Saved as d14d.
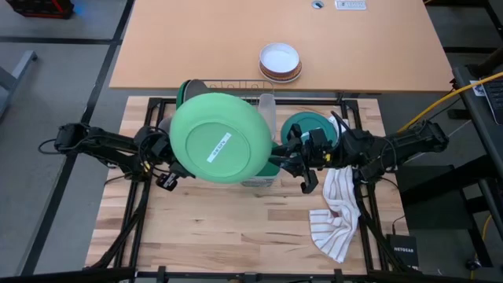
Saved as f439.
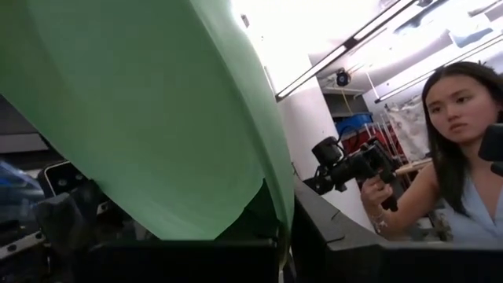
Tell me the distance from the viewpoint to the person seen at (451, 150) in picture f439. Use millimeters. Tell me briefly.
It's roughly 629 millimetres from the lens.

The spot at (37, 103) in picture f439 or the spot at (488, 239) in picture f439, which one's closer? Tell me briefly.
The spot at (37, 103) in picture f439, it seems.

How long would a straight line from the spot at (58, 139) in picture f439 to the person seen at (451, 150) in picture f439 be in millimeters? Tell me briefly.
About 778 millimetres apart.

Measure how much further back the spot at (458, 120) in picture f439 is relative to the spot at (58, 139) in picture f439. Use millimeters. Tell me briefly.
407 millimetres farther.

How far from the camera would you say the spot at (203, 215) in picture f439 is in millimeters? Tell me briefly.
Estimated at 154 millimetres.

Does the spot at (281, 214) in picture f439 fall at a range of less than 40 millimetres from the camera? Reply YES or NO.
NO

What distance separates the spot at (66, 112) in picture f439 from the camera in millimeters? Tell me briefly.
Roughly 158 millimetres.

